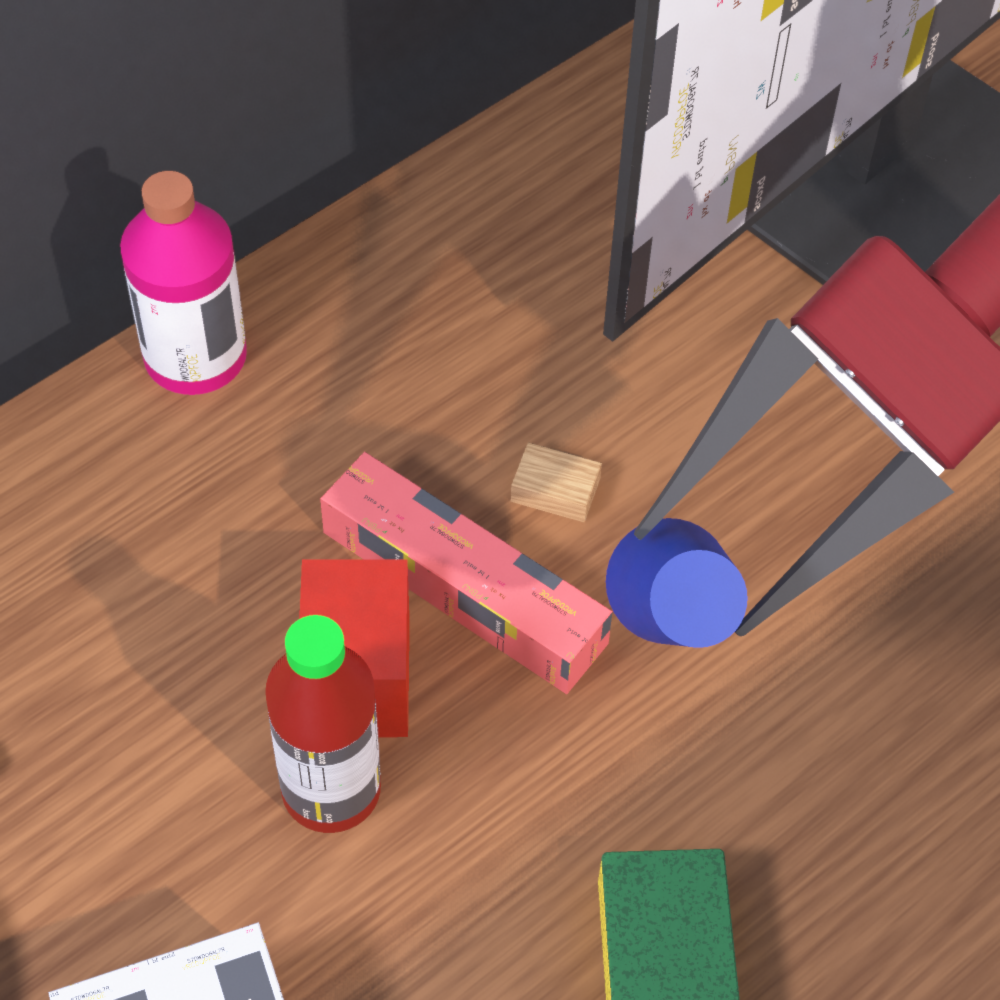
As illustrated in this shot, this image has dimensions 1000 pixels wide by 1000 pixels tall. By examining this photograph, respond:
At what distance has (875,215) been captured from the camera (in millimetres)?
1468

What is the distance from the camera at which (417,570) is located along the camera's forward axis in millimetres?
1286

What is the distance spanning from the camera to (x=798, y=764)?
49.49 inches

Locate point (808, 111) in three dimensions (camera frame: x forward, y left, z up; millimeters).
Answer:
(1297, -186, 235)

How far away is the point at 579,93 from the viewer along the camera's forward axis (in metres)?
1.54

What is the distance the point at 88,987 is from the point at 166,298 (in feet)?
1.40

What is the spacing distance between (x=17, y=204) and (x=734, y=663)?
0.53m

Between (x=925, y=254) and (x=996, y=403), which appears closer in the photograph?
(x=996, y=403)

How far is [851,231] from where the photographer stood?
57.48 inches

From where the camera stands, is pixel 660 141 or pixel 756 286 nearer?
pixel 660 141

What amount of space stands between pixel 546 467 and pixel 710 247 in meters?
0.17

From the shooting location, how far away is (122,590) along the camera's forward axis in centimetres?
131.1

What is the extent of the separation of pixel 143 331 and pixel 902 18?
50.9 centimetres

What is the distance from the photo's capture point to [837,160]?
1494 millimetres

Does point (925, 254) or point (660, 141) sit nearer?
point (660, 141)

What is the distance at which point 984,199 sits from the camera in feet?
4.85

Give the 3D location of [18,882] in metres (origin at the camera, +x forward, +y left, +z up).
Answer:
(1.209, 0.271, -0.215)
